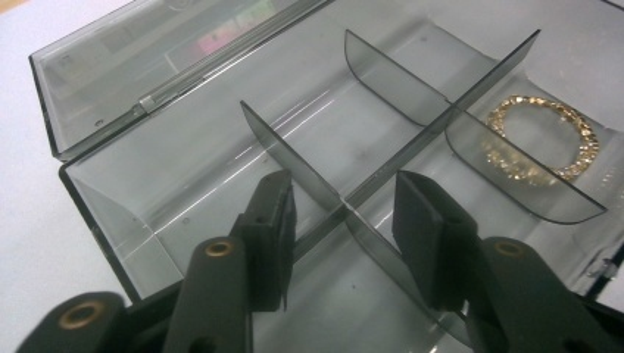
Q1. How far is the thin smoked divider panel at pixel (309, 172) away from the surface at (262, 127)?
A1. 1.2 inches

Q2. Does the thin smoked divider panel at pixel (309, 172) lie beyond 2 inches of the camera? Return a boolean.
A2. True

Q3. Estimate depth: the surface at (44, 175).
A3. 5.8 inches

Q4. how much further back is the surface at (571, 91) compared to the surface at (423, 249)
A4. 3.0 inches

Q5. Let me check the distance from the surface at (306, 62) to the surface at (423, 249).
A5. 4.9 inches

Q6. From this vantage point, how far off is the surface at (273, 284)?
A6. 2.9 inches

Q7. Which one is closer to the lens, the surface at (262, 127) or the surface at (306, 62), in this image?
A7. The surface at (262, 127)

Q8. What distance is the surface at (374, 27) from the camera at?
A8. 7.0 inches

